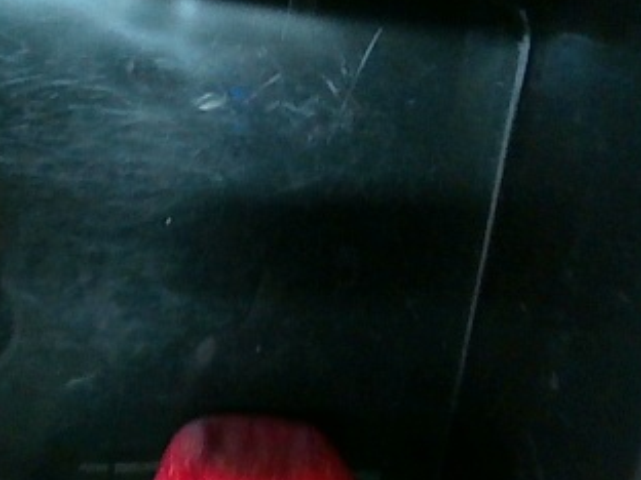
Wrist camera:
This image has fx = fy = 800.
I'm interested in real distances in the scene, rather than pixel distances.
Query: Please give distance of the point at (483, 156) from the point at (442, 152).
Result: 12 mm
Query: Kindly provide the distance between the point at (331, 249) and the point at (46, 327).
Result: 89 mm
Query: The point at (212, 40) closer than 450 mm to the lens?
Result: yes
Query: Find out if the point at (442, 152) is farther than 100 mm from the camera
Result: yes
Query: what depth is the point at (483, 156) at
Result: 233 mm
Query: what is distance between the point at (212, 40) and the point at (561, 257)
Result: 107 mm
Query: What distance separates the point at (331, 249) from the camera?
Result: 235 mm
